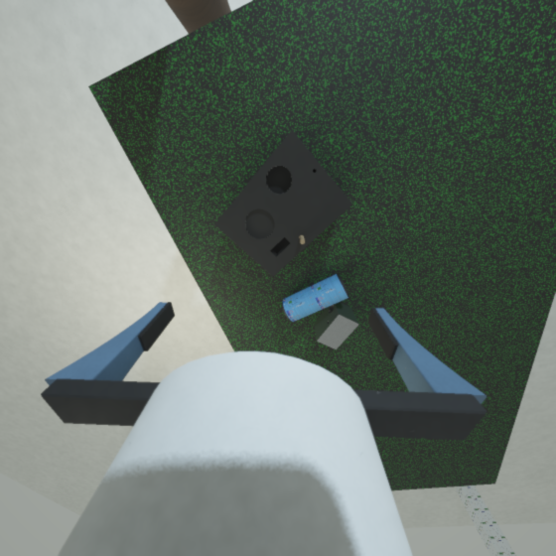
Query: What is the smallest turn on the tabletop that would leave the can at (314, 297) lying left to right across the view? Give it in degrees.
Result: 31
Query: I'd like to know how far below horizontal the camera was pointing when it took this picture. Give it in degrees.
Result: 63
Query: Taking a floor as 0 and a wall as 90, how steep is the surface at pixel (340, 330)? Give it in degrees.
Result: 0
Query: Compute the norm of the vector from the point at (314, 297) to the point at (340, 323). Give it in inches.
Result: 3
